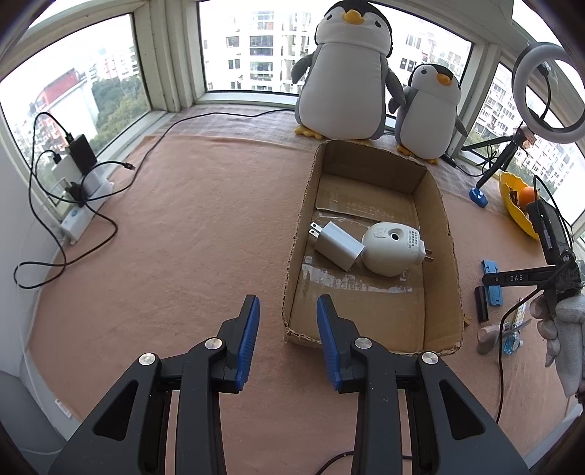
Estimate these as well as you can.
How wide should I open the fingers to get around the white plug adapter @ <336, 244> (meters)? Return JSON.
Answer:
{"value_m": 0.034}
Can you tell how far the white plug adapter @ <336, 244> is from the camera (meters)? Return JSON.
Answer:
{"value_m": 0.221}
Can you measure the white plug adapter @ <336, 244> to the cardboard box @ <358, 187> (meters)? Return JSON.
Answer:
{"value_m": 0.140}
